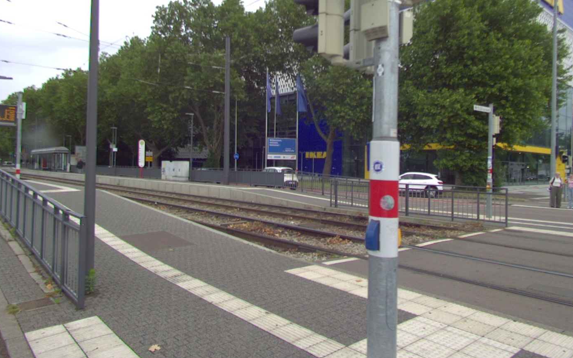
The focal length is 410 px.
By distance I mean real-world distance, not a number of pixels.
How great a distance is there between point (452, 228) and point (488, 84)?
2205 cm

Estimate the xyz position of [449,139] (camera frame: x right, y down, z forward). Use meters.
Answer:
(11.83, -2.78, 29.99)

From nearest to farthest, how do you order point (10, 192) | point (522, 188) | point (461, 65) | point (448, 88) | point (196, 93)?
point (10, 192)
point (461, 65)
point (448, 88)
point (196, 93)
point (522, 188)

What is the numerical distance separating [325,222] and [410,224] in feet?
7.99

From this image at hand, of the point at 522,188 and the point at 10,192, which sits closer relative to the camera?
the point at 10,192

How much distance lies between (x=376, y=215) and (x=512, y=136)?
835 inches

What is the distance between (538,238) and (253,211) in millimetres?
9315

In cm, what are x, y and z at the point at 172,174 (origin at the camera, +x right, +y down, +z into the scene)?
(-825, -34, 2995)

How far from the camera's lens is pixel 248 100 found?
46434 millimetres

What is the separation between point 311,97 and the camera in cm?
4609

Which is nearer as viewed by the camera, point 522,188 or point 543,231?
point 543,231

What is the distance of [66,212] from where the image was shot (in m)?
9.71

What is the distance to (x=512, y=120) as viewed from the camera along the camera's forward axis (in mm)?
28924

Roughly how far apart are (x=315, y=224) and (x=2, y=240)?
6866mm

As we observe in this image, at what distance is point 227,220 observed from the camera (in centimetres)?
1213

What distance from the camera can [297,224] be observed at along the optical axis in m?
11.5

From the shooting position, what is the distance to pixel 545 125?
31.2m

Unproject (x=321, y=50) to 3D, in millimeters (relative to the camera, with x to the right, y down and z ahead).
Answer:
(259, -918, 2988)

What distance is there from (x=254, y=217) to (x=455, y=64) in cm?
2473

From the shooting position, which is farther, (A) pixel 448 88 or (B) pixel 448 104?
(A) pixel 448 88

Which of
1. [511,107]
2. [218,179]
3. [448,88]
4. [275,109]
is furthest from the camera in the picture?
[275,109]

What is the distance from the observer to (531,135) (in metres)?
32.4

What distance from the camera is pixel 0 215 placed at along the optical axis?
852cm
